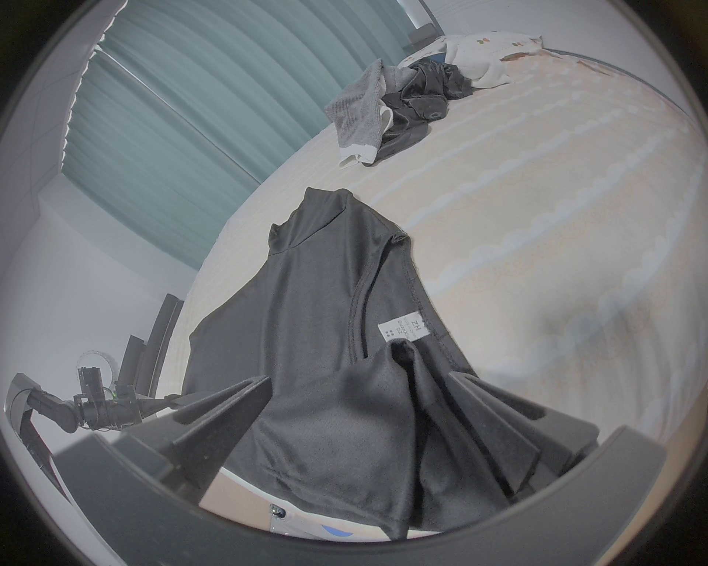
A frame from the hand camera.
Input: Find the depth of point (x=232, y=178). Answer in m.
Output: 1.382 m
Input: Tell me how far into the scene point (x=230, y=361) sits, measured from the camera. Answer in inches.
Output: 10.1 in
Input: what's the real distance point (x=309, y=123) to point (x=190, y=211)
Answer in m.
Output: 1.464 m
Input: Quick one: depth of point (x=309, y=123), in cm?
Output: 114.8 cm
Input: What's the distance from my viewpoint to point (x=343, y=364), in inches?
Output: 5.8 in
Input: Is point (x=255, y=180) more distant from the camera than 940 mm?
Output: yes
